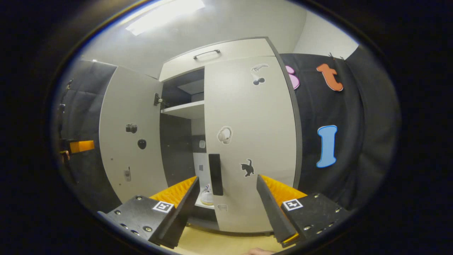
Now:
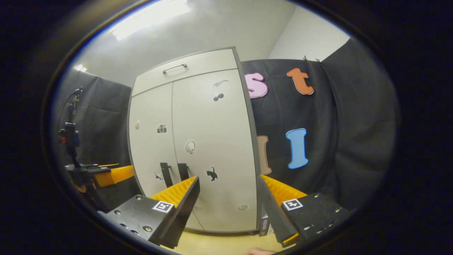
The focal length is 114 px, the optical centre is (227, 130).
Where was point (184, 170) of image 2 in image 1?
[217, 162]
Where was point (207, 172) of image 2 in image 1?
[242, 165]
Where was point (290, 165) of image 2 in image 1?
[318, 164]
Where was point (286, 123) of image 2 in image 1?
[318, 119]
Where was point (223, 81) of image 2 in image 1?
[262, 66]
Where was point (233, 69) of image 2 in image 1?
[271, 56]
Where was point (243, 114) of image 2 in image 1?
[285, 101]
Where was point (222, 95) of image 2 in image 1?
[262, 79]
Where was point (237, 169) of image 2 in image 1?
[276, 162]
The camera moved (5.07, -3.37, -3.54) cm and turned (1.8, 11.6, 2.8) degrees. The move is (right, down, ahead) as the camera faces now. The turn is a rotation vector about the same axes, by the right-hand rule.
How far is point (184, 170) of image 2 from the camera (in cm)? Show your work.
Same point in image 1: (217, 162)
Lens distortion: too large to triangulate
Depth ≈ 32.0 cm
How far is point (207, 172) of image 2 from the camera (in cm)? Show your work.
Same point in image 1: (242, 165)
Lens distortion: too large to triangulate
Depth ≈ 34.8 cm
